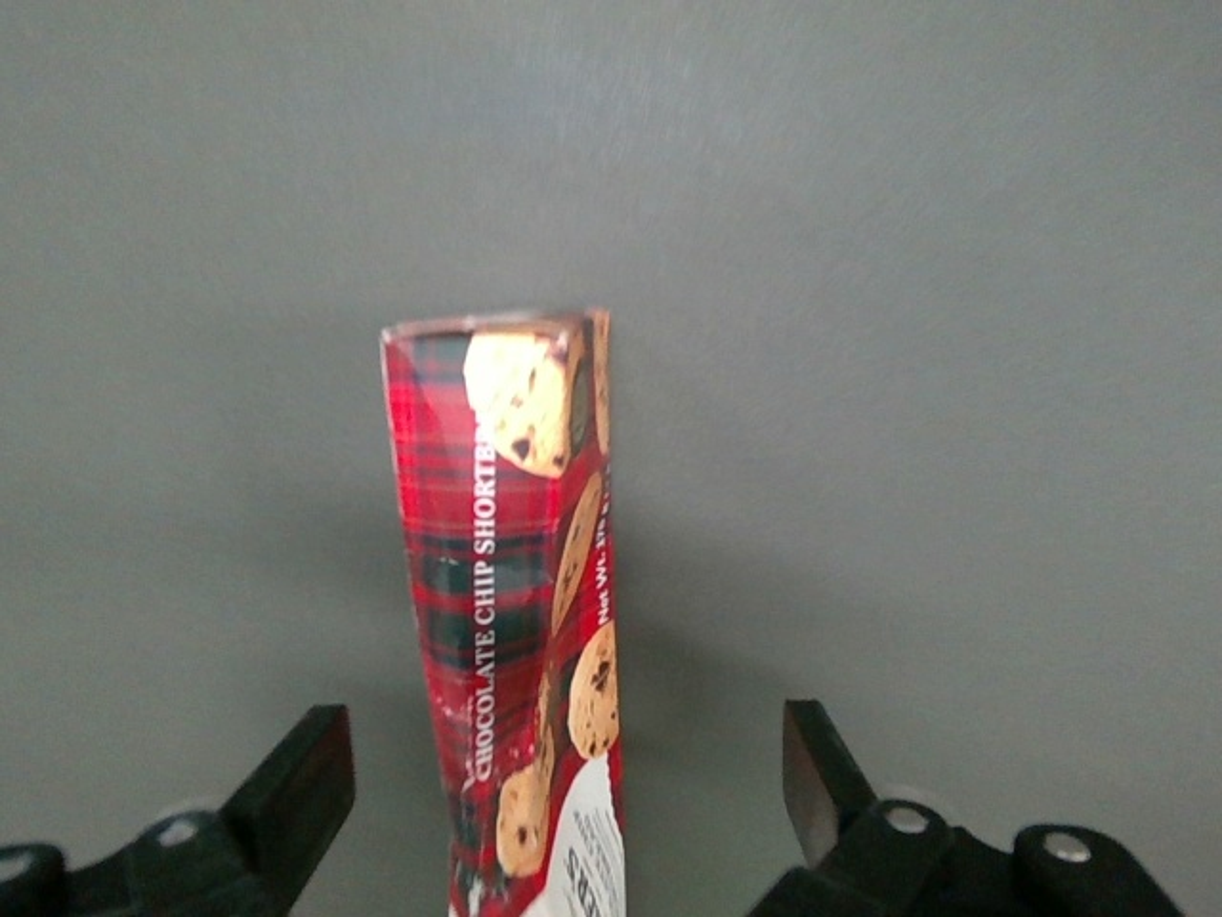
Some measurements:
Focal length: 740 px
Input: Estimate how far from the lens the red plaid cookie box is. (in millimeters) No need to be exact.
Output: 158 mm.
